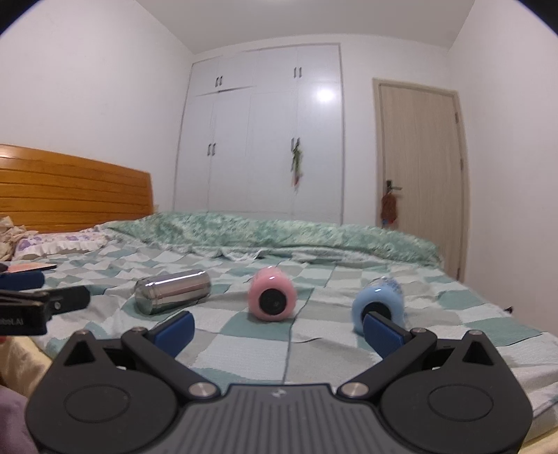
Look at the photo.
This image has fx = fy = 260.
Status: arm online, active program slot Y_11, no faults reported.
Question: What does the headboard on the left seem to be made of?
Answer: The headboard seems to be made of wood.

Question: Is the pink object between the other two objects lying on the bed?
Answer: Yes, the pink object is between the other two.

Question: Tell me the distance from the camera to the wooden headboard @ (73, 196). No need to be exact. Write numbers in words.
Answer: one hundred twenty-nine centimetres

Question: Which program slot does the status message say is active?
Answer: The active program slot is Y_11.

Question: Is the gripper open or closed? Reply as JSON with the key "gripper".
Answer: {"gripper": "open"}

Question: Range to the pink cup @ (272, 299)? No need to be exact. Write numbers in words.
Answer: forty-two centimetres

